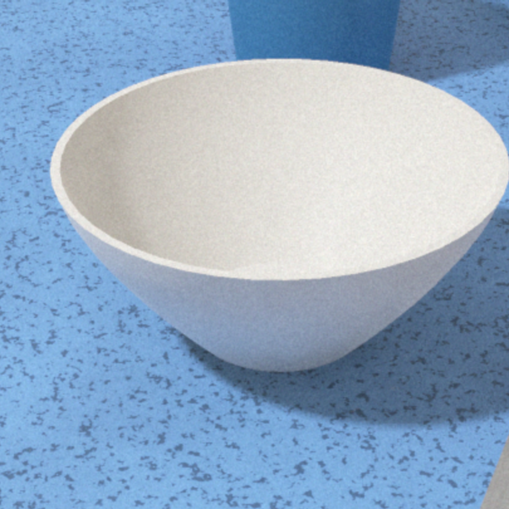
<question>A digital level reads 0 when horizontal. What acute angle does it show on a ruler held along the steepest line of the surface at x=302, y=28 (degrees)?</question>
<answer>85 degrees</answer>
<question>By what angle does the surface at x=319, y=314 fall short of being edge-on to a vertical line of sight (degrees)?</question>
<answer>29 degrees</answer>
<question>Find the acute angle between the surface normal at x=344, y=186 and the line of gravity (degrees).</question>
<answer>54 degrees</answer>
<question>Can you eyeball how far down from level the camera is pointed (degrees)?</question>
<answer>33 degrees</answer>
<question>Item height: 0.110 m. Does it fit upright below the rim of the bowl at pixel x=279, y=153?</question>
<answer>No</answer>
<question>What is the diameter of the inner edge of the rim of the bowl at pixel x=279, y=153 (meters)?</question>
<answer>0.127 m</answer>
